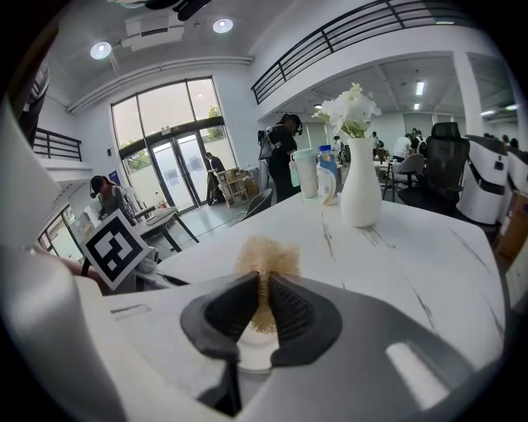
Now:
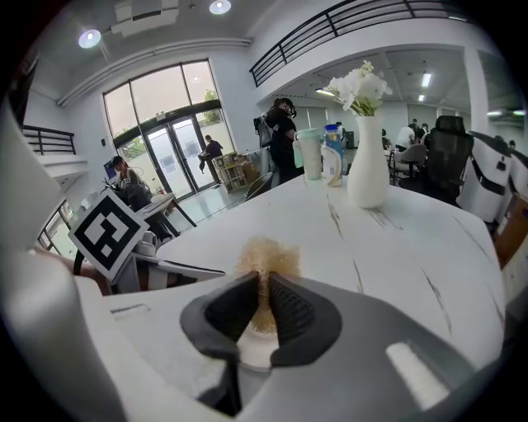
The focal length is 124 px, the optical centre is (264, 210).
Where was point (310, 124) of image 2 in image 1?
[310, 141]
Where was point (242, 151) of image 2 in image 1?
[244, 166]
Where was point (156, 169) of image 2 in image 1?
[159, 182]
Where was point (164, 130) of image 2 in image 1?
[169, 144]
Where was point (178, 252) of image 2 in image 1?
[179, 267]
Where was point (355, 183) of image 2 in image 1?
[348, 203]
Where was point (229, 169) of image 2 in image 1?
[231, 184]
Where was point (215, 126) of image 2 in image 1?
[218, 142]
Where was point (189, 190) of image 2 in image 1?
[191, 204]
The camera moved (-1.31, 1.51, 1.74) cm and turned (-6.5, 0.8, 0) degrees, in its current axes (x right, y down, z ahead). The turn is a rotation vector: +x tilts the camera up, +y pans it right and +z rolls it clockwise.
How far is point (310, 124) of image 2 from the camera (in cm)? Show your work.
Match in image 1: (310, 141)
Lens distortion: too large to triangulate
Depth ≈ 449.4 cm
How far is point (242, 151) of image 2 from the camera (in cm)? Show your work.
Match in image 1: (244, 166)
Lens distortion: small
With the camera's turn undone = (244, 166) rotated by (6.5, -0.8, 0) degrees = (241, 149)
Shift in y = 149 - 151 = -2 px, too small to triangulate
Depth ≈ 386.8 cm
